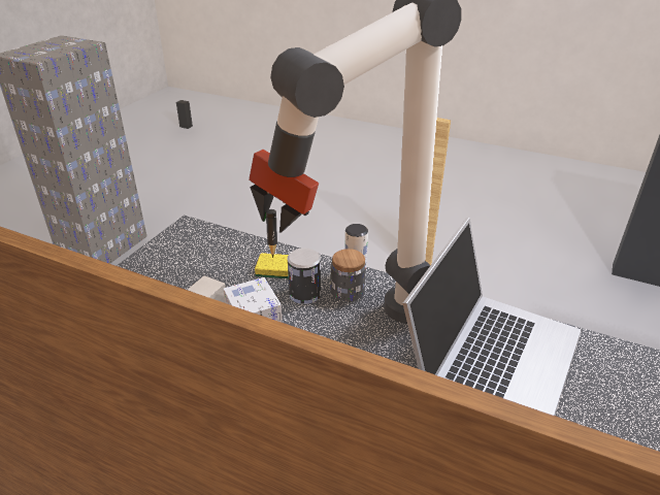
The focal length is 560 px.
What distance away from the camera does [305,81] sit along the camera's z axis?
2.453ft

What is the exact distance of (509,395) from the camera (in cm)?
104.3

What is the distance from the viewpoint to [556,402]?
1.030 metres

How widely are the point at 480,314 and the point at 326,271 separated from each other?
37.7 cm

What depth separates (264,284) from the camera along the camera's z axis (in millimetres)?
1221

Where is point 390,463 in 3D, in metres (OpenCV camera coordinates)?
(0.052, 0.187, 0.486)

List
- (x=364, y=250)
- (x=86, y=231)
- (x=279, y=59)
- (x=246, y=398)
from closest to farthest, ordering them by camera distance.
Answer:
(x=246, y=398) < (x=279, y=59) < (x=364, y=250) < (x=86, y=231)

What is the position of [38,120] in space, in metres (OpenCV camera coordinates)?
(-1.254, -0.548, 2.416)

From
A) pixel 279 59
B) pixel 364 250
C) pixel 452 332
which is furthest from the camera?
pixel 364 250

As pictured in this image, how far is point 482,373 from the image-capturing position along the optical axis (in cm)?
108.6

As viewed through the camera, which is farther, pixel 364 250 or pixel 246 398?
pixel 364 250

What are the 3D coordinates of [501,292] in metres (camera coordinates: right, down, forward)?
(0.837, 0.219, 2.733)

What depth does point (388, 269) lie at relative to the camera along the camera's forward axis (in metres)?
1.203

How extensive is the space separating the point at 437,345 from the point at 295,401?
628 mm

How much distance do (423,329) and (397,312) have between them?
18.7cm

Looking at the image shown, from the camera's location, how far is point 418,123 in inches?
38.19

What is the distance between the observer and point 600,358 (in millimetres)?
1139

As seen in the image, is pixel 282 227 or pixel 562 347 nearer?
pixel 282 227

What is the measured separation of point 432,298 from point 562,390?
0.985 feet

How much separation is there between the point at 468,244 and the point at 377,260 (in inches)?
68.95

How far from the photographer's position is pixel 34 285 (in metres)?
0.600

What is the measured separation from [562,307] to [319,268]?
181.1 cm

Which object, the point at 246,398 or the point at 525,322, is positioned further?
the point at 525,322
